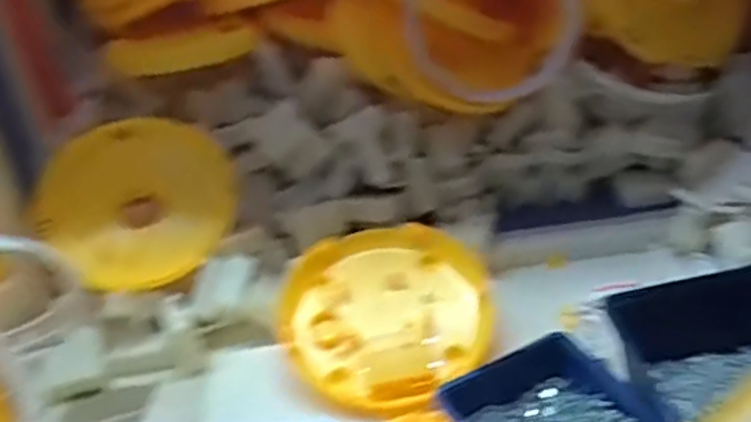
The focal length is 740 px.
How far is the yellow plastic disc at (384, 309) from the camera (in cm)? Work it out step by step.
Endpoints: (274, 319), (495, 319)
Real span ≈ 19.6 cm
Span in the image = 495 - 274 = 221 px
Depth = focal length * real span / span in the image = 740 * 19.6 / 221 = 65.6 cm
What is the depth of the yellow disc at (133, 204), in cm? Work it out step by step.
Endpoints: (31, 204), (237, 204)
Real span ≈ 19.7 cm
Span in the image = 237 - 31 = 206 px
Depth = focal length * real span / span in the image = 740 * 19.7 / 206 = 70.8 cm
